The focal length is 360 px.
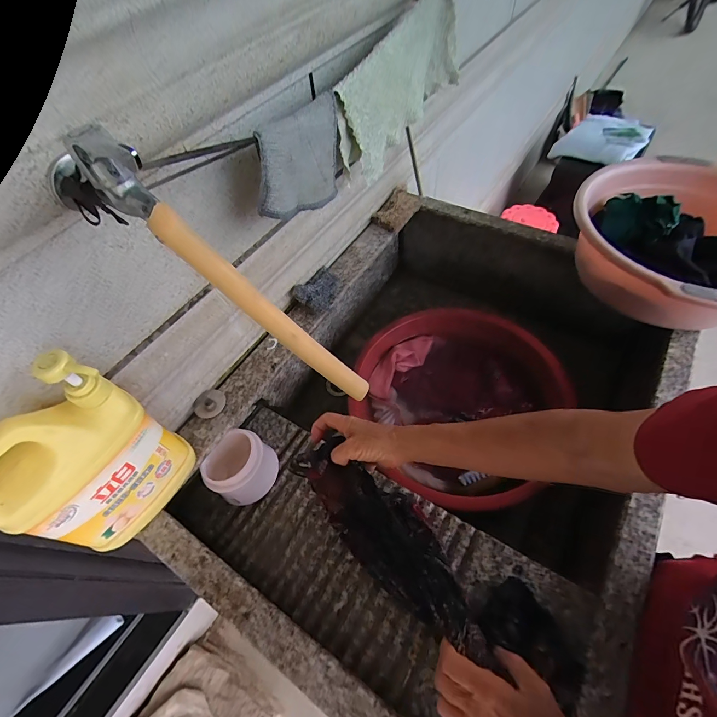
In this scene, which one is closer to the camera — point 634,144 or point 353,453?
point 353,453

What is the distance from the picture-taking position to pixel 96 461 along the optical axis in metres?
0.346

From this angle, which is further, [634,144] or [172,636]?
[634,144]

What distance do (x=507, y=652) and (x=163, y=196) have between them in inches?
22.78

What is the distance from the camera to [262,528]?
0.529m

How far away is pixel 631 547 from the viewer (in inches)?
16.07

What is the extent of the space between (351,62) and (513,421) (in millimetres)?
527

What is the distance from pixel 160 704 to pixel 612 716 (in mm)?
975

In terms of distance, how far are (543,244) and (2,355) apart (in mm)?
792

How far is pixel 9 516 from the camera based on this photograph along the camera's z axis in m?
0.309

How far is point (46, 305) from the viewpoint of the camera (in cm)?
33.2

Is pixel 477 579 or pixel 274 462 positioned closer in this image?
pixel 477 579

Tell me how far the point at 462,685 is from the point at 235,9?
66.0 cm

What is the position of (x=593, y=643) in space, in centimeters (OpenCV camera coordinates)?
(23.6, 28.8, 36.5)

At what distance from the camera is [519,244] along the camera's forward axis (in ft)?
2.329

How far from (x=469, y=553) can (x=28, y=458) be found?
1.566 ft

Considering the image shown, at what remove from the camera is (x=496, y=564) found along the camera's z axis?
1.465 feet

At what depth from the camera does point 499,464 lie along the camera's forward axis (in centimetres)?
38.3

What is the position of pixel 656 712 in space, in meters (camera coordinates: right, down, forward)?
(0.241, 0.287, 0.293)

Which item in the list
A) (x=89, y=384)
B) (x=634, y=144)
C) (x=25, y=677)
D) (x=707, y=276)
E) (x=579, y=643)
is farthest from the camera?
(x=634, y=144)

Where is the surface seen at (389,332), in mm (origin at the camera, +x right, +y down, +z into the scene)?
(62, -51, 717)

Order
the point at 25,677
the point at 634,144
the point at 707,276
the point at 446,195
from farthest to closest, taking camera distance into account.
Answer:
the point at 446,195 > the point at 634,144 > the point at 25,677 > the point at 707,276

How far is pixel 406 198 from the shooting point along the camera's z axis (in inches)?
29.15
